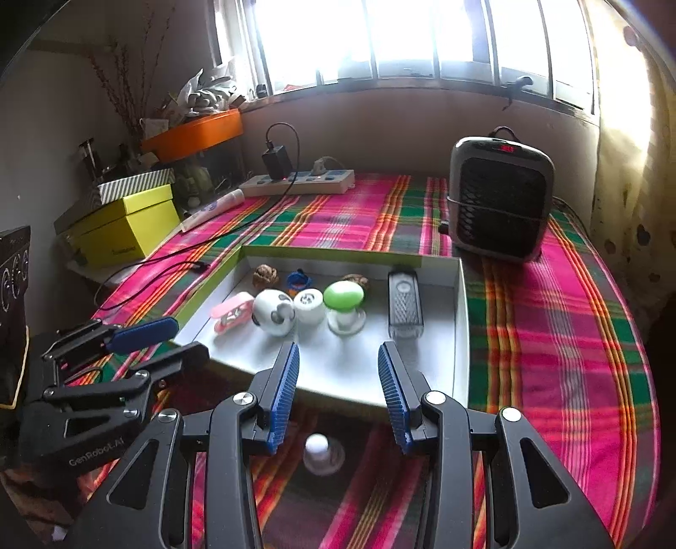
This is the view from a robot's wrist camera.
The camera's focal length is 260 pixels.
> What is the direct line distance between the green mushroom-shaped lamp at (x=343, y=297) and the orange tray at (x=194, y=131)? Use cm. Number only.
53.3
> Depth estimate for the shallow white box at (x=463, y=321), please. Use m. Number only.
0.175
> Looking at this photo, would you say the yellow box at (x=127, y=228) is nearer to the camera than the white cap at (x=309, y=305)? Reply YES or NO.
NO
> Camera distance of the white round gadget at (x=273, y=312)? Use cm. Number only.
21.3
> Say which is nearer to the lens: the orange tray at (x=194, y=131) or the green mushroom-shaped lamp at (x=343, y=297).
green mushroom-shaped lamp
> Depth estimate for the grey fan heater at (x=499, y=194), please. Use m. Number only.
0.211
